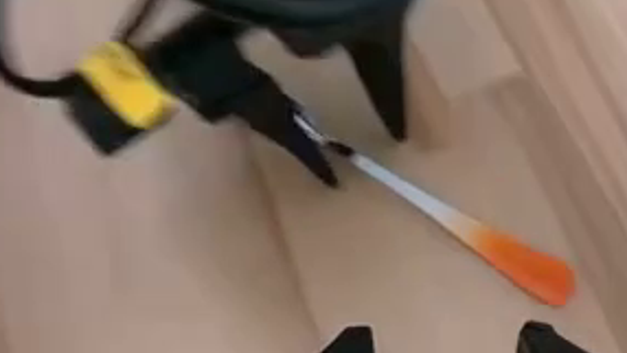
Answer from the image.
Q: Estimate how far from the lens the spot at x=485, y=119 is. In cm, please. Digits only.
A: 33.1
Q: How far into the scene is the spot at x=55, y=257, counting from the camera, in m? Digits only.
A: 0.326
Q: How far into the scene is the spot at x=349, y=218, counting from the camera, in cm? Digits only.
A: 31.7
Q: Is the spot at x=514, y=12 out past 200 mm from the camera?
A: Yes.
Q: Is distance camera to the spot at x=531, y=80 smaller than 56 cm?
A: Yes.
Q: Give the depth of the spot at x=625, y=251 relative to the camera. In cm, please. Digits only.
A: 29.3
